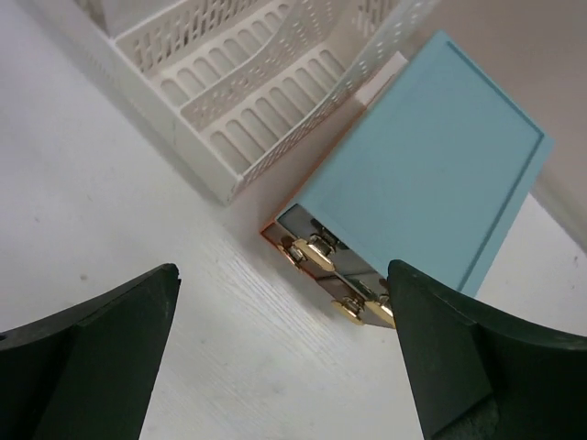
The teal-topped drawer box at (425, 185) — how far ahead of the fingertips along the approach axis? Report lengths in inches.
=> 5.4
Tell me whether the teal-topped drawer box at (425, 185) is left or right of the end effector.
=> right
